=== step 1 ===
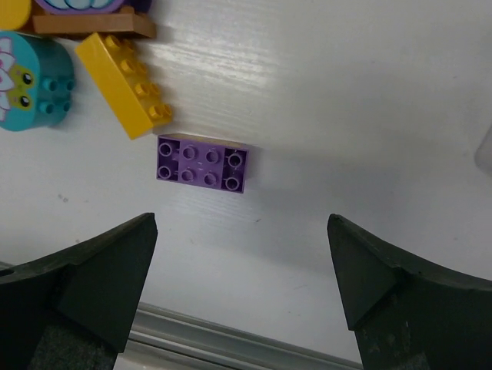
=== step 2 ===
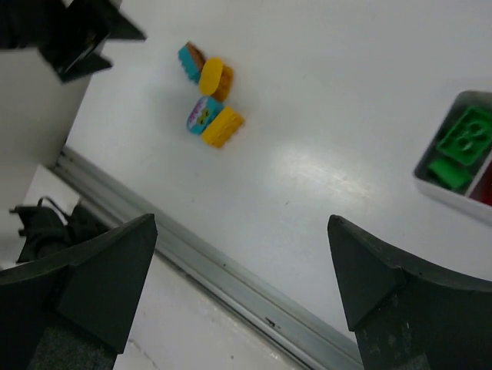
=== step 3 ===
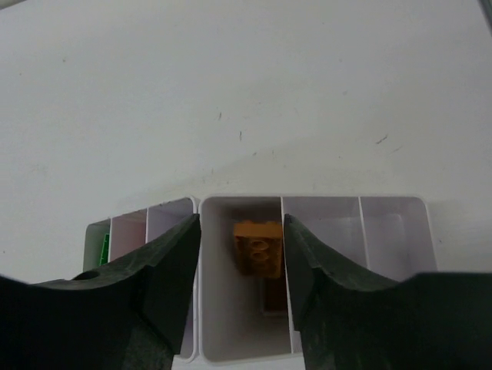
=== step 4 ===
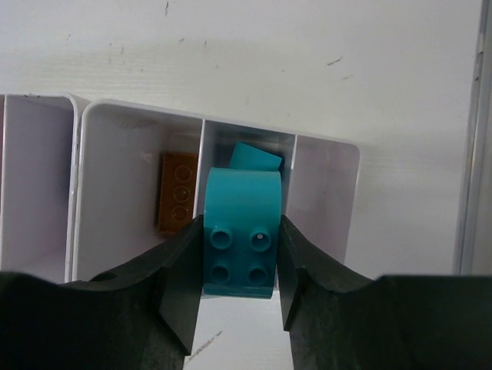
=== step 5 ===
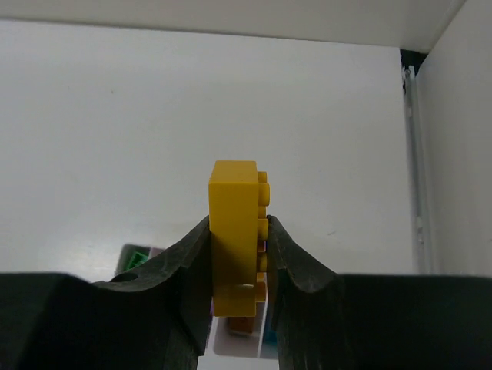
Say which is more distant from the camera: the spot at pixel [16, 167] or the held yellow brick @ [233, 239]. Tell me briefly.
The spot at pixel [16, 167], by depth.
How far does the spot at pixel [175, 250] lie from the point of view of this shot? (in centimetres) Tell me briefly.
Around 9.8 centimetres.
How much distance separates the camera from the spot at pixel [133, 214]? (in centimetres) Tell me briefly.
Maybe 47.4 centimetres.
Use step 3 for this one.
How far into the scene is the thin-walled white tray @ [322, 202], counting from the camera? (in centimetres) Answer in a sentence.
I'd say 22.0 centimetres.
